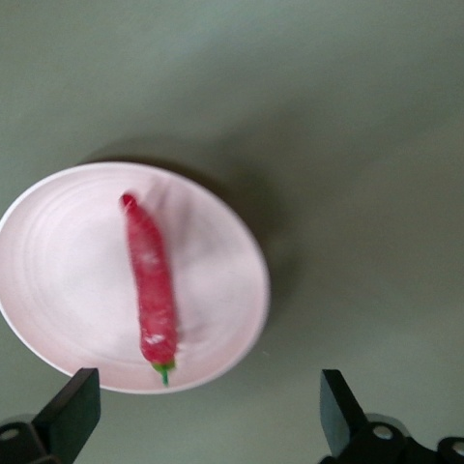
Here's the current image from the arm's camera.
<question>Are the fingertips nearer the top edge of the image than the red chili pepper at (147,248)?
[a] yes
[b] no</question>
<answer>b</answer>
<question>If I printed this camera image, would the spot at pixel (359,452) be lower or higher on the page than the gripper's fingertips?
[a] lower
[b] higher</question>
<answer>a</answer>
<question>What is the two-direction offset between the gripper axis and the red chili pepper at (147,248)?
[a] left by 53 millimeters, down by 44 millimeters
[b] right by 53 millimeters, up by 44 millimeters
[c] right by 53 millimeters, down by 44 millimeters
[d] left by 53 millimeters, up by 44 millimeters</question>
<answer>d</answer>
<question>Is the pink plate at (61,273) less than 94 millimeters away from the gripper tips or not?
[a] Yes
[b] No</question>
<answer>b</answer>
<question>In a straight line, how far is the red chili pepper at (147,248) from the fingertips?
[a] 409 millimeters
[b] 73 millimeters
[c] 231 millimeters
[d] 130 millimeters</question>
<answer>d</answer>
